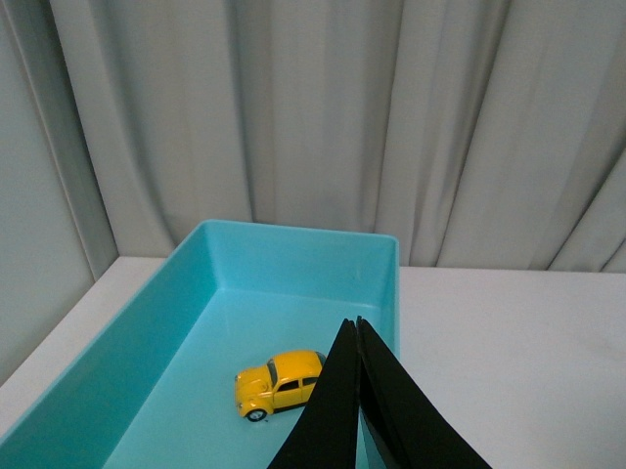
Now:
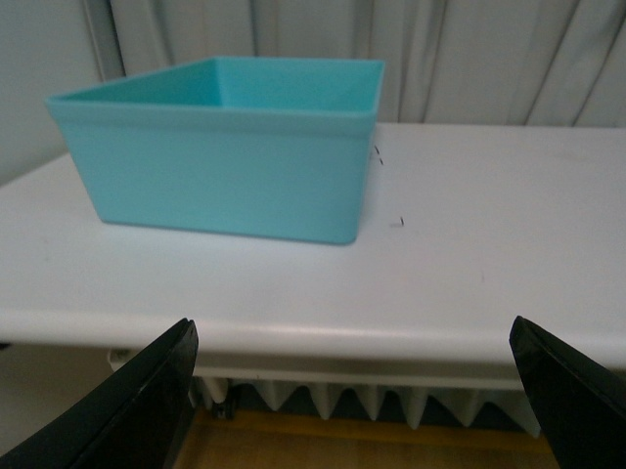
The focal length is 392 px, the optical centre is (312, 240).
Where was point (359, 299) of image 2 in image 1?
hidden
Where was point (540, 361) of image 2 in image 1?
on the gripper
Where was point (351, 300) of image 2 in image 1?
hidden
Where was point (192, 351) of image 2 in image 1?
on the gripper
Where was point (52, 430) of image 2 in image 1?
on the gripper
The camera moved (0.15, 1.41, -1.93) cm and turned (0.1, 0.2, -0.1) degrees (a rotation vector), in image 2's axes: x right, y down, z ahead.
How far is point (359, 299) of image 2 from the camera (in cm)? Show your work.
Match in image 1: hidden, so can't triangulate
Estimated depth ~ 27.6 cm
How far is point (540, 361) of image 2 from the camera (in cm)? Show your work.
Match in image 1: it moves with the camera, so can't triangulate
Estimated depth ~ 8.7 cm
